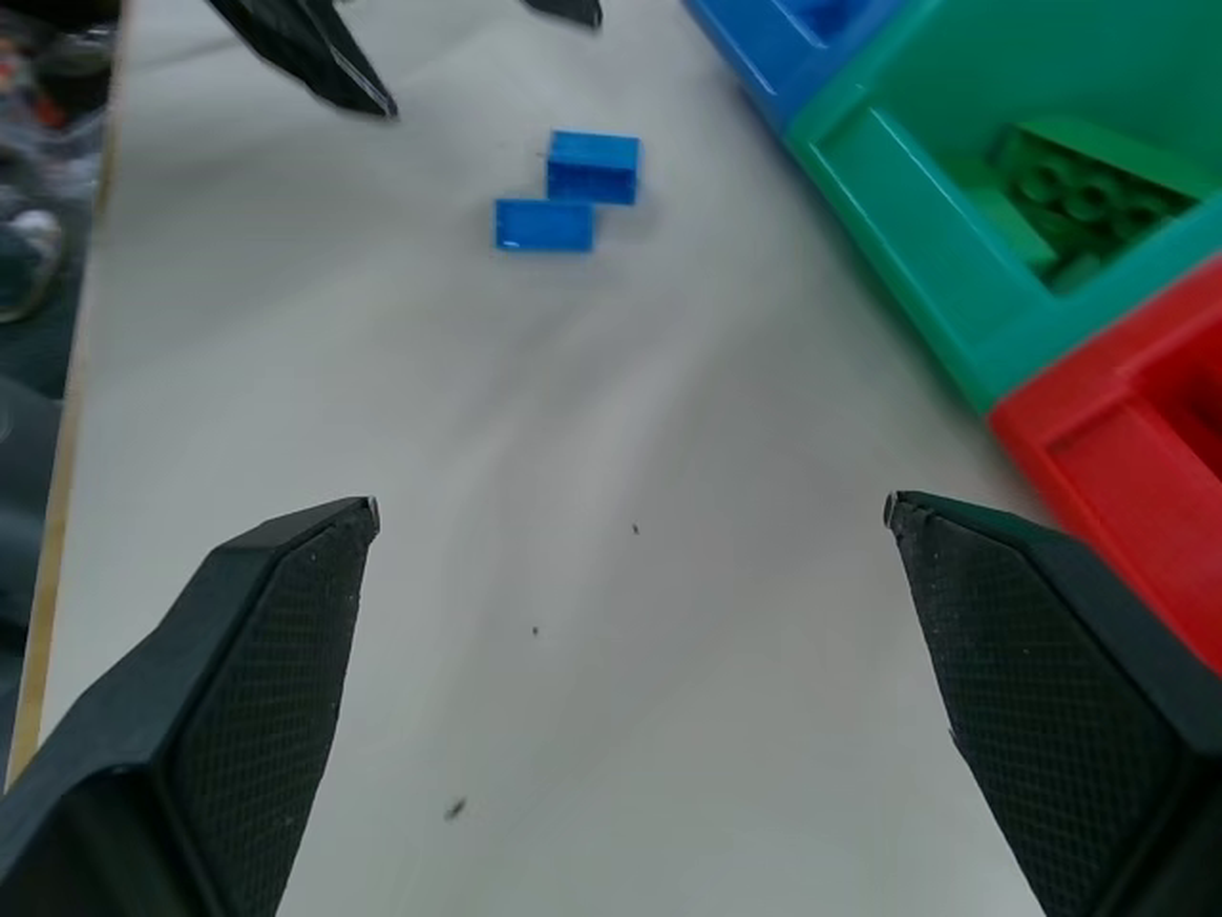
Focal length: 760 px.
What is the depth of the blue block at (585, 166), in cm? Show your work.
Real size: about 3.0 cm
Endpoints: (549, 164), (636, 171)
Size in pixels = sqrt((636 - 549)^2 + (171 - 164)^2) = 87 px
Depth = focal length * real size / size in pixels = 760 * 3.0 / 87 = 26.2 cm
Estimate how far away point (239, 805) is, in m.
0.06
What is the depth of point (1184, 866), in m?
0.06
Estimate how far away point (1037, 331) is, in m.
0.17
